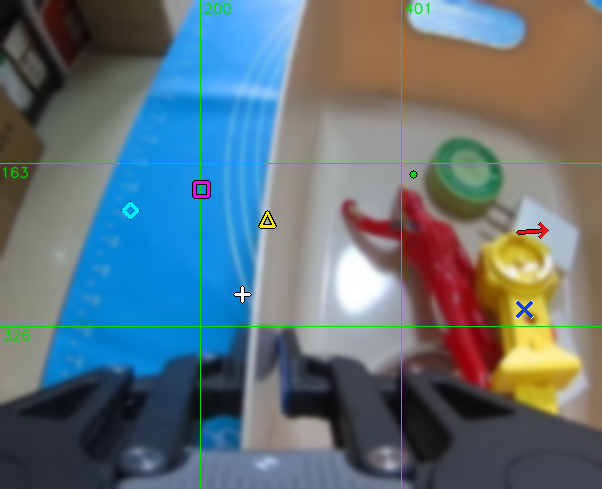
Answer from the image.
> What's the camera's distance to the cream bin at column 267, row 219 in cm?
12.2
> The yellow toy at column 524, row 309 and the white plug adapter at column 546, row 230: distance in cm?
7.0
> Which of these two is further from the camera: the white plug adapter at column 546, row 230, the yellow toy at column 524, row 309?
white plug adapter
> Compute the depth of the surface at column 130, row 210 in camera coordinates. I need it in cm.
25.5
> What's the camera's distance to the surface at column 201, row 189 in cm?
26.1
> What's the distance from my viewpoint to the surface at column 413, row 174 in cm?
26.1
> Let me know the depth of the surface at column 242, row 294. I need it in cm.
23.5
